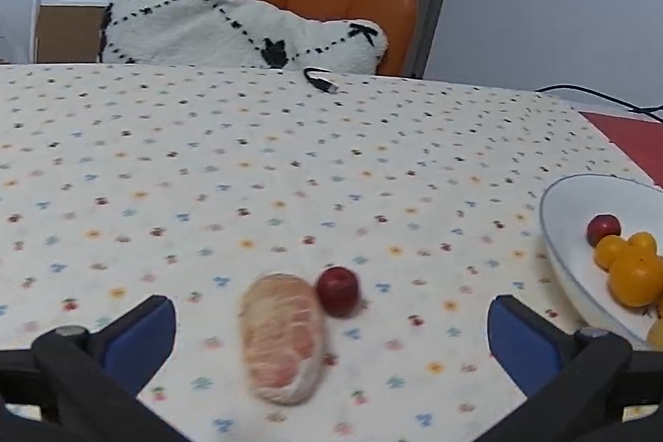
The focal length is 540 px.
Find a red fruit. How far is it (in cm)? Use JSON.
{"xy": [337, 287], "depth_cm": 26.1}
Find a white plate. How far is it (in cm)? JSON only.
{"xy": [574, 198], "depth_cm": 35.7}
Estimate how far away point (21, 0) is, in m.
1.423
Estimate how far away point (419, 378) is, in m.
0.240
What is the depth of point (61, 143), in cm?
35.0
